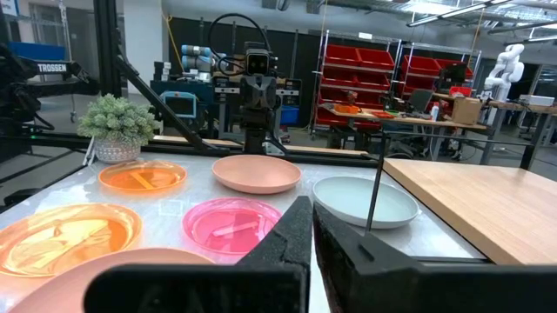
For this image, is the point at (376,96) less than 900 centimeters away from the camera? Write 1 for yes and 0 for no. 1
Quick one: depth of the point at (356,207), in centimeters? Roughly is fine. 55 centimeters
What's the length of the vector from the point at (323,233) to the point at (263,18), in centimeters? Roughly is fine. 474 centimeters
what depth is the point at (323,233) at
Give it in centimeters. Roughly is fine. 8 centimeters
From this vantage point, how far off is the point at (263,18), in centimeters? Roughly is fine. 430 centimeters
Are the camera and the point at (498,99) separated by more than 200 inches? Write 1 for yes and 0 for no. 0
